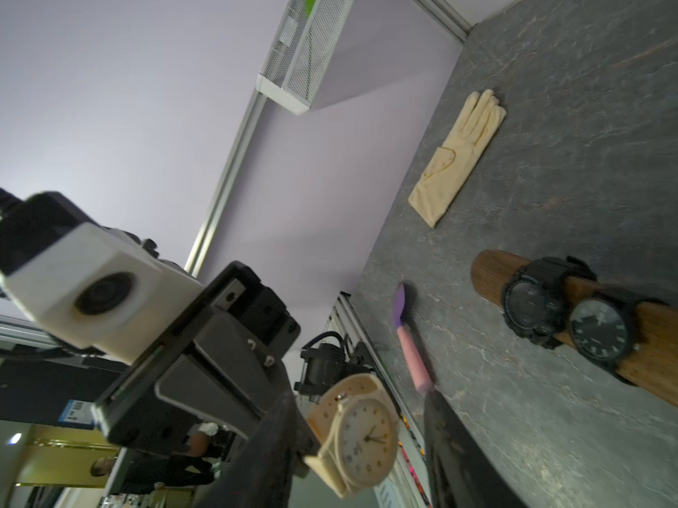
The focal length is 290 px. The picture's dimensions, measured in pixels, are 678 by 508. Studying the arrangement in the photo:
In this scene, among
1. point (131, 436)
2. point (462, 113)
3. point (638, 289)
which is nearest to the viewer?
point (131, 436)

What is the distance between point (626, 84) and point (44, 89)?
35.74 inches

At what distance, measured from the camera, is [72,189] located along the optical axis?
23.61 inches

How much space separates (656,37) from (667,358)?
344mm

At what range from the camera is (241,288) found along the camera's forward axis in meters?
0.18

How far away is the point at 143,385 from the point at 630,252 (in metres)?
0.39

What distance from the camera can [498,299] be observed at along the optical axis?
273 millimetres

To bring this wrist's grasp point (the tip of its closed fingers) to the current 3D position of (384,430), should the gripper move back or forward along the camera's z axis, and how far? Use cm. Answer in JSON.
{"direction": "forward", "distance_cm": 2.8}

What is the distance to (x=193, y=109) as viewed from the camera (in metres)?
0.61

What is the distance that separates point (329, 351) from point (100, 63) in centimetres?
66.0

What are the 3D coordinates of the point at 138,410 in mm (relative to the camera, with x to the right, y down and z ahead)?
(-89, 66, 136)

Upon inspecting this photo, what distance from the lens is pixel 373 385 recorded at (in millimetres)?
153

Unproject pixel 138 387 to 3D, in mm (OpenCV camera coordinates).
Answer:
(-92, 57, 139)

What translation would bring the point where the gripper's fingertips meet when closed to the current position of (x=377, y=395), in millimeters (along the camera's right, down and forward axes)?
(11, 11, 34)

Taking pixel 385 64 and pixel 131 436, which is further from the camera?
pixel 385 64

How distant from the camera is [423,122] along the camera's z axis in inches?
28.82

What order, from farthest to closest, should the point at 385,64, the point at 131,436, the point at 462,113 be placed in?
the point at 385,64
the point at 462,113
the point at 131,436

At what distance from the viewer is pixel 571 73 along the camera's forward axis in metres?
0.36

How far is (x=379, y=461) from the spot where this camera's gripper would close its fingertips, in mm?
41

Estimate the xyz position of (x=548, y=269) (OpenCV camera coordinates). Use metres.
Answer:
(0.171, 0.012, 0.221)

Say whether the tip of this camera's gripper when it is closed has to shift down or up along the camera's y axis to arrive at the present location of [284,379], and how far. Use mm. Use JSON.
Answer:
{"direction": "down", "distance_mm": 21}

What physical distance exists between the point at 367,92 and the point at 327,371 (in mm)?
594

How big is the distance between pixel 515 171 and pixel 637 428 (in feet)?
1.01

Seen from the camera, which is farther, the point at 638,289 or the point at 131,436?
the point at 638,289

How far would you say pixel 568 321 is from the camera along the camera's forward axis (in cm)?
20.4

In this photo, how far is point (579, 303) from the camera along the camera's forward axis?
0.19 m

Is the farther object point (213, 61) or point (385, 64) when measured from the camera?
point (385, 64)
